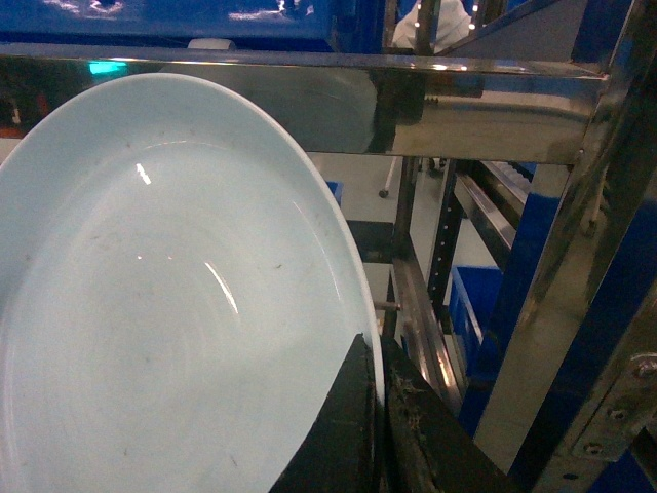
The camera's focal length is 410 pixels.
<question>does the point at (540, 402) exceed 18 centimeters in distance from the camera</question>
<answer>Yes</answer>
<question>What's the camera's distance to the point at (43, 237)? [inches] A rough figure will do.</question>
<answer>Somewhere near 6 inches.</answer>
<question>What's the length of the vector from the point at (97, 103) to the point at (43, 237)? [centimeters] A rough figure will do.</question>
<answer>Around 6 centimeters.</answer>
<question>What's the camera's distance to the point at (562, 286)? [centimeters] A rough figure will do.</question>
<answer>That's 23 centimeters.</answer>
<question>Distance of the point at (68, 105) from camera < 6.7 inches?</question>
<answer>Yes</answer>
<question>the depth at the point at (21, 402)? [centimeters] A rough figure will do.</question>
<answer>Looks like 15 centimeters.</answer>
